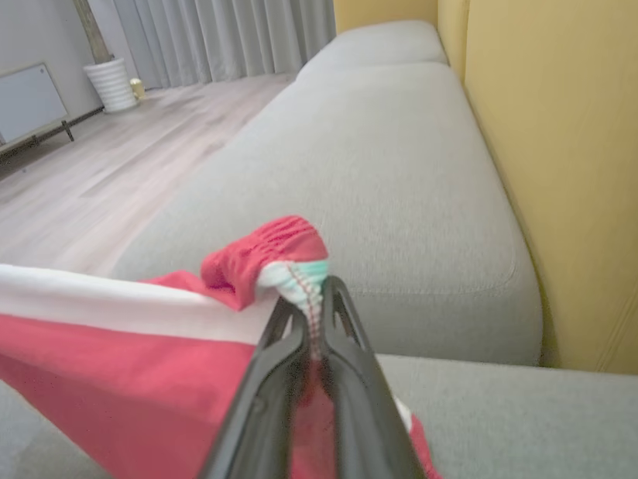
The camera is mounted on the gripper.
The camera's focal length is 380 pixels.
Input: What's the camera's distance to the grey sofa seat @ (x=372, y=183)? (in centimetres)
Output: 55.3 cm.
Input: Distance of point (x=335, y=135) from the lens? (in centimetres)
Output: 72.9 cm.
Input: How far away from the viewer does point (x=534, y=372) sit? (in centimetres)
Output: 28.1 cm.
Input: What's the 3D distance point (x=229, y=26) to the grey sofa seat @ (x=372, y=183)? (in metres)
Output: 3.443 m.
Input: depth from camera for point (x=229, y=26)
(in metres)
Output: 3.377 m.
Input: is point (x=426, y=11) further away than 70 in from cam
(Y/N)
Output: Y.
